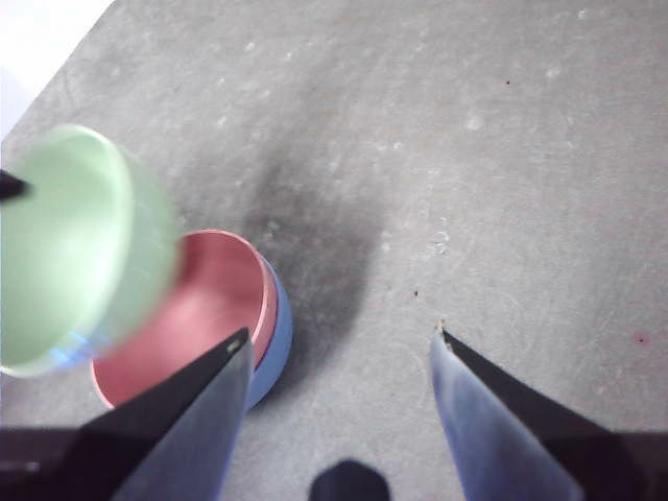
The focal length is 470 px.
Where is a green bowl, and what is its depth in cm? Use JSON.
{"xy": [89, 247], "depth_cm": 35.0}
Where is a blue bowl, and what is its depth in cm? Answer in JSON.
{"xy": [265, 376], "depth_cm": 33.7}
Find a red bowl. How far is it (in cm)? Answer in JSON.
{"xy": [223, 292], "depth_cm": 42.2}
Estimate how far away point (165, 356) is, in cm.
40.5
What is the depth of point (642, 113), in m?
0.40
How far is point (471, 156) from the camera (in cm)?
43.8
